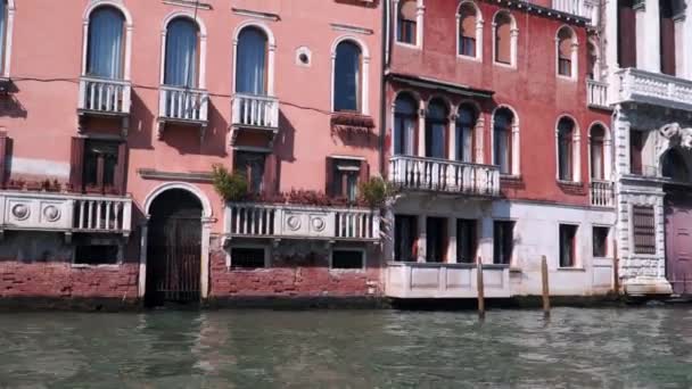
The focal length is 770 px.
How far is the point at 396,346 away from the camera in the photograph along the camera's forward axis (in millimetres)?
9164

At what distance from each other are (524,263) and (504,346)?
7128 millimetres

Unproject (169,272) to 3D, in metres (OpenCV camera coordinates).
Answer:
(-3.02, 1.33, 13.08)

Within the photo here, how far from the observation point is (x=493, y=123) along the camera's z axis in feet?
53.4

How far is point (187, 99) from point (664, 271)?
1189cm

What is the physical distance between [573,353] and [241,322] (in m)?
4.82

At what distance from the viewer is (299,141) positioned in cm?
1408

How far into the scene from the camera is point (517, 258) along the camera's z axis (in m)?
16.2

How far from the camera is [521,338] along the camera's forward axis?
1033 cm

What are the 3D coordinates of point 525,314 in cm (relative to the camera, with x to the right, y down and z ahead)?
(337, 225, 1438)

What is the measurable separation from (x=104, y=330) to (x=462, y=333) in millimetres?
4820

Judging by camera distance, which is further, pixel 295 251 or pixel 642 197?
pixel 642 197

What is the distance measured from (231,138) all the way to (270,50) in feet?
6.19

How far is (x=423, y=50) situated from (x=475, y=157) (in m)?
2.48

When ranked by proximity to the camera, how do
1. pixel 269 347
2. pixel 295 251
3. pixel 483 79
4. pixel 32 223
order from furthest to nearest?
pixel 483 79, pixel 295 251, pixel 32 223, pixel 269 347

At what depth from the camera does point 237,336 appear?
9688 mm

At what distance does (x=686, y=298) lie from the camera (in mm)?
18141

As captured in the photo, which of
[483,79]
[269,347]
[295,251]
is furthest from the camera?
[483,79]

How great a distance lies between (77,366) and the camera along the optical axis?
281 inches

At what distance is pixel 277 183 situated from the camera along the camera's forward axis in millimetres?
13750

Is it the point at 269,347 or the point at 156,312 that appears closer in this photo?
the point at 269,347

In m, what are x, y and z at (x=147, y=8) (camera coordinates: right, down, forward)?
(-3.41, -3.19, 13.12)

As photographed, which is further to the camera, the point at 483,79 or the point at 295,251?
the point at 483,79
